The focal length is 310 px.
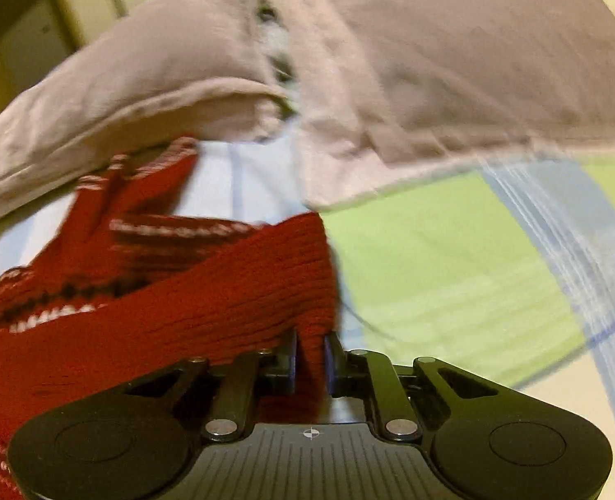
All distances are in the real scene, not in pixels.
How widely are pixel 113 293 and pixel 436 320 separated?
0.219 meters

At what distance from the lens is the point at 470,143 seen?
9.55 inches

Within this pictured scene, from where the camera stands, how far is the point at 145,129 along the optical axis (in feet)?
0.996

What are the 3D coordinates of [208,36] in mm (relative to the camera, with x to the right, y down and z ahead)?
(-118, -255, 287)

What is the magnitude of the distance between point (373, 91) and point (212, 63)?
181 mm

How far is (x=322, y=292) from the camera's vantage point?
0.150m

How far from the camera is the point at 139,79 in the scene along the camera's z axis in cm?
27.6

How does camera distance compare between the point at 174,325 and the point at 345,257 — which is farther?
the point at 345,257

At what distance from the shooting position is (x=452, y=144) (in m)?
0.243

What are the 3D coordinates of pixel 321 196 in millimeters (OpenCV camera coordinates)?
(11, -42, 238)

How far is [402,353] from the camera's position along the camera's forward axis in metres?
0.155

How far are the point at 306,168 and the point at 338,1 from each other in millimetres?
208

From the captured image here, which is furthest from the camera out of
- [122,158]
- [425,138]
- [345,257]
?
[122,158]

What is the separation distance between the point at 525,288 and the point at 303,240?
0.475ft

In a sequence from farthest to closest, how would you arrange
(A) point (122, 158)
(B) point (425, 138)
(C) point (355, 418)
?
(A) point (122, 158)
(B) point (425, 138)
(C) point (355, 418)

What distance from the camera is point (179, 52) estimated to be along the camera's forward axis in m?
0.278

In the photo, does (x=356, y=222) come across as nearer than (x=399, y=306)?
No

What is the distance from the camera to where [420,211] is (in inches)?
8.45

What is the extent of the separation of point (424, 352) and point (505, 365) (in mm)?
49

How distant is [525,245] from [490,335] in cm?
7.9

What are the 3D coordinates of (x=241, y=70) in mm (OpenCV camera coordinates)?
(-73, -199, 292)

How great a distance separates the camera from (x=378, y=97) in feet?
0.786

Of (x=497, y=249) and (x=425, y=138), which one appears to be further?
(x=425, y=138)
